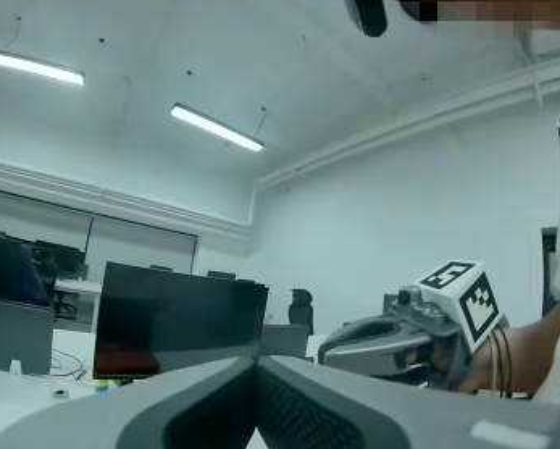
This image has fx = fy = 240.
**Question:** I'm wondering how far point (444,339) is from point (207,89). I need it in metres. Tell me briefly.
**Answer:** Roughly 3.41 m in a straight line.

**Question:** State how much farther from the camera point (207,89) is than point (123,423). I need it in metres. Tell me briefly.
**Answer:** It's 2.80 m farther away.

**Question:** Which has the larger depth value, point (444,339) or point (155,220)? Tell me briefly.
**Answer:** Point (155,220) is further away.

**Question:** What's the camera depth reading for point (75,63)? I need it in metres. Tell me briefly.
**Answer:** Depth: 2.15 m.

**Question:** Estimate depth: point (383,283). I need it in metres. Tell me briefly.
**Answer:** 2.58 m from the camera.

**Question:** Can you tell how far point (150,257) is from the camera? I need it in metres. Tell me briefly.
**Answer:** The depth is 3.68 m.

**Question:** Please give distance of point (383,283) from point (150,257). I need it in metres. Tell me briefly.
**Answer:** Straight line: 3.47 m.

